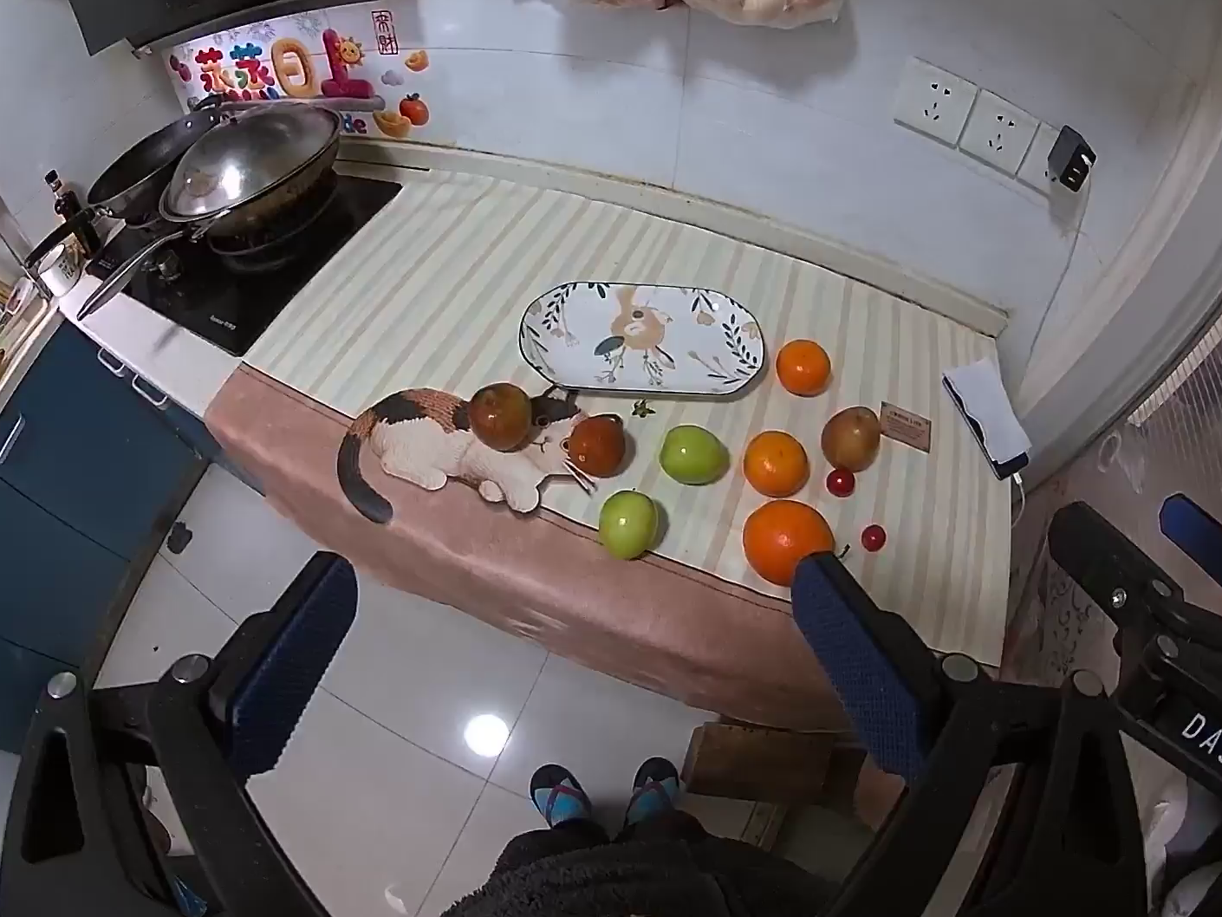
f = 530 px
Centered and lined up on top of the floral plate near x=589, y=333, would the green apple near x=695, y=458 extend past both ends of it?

no

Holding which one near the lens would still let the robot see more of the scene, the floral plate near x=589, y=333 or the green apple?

the green apple

